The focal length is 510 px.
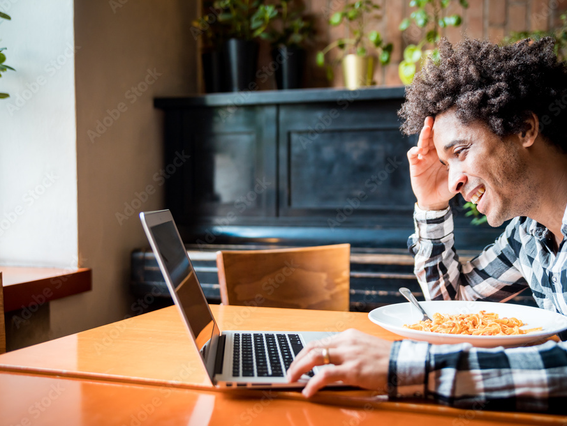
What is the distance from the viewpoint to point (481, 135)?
3.63 ft

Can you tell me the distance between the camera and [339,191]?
8.14ft

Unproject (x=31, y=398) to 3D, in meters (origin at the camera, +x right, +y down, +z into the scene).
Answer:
(-0.36, 0.27, 0.74)

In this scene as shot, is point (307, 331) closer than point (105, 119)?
Yes

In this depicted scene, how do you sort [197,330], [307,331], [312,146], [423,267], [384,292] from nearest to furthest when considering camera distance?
[197,330], [307,331], [423,267], [384,292], [312,146]

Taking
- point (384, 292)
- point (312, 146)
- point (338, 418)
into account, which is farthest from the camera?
point (312, 146)

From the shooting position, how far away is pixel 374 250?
221 centimetres

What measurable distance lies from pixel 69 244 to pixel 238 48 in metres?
1.31

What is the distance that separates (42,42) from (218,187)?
1025mm

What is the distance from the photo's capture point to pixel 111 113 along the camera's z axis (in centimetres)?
235

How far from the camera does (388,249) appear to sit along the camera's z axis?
2.23 metres

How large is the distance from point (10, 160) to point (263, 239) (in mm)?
1177

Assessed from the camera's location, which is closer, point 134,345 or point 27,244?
point 134,345

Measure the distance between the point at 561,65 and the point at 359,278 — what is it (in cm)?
120

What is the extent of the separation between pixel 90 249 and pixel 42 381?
1504mm

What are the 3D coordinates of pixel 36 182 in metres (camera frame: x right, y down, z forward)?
(-1.06, -0.13, 2.18)

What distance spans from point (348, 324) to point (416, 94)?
0.60m

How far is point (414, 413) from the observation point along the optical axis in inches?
26.9

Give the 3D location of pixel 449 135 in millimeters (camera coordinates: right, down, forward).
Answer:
(382, -179, 1159)

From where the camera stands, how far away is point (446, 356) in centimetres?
70

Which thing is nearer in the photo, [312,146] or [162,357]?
[162,357]

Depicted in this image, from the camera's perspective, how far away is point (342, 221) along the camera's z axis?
2.47 metres

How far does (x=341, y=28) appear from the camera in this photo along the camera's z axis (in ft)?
9.34
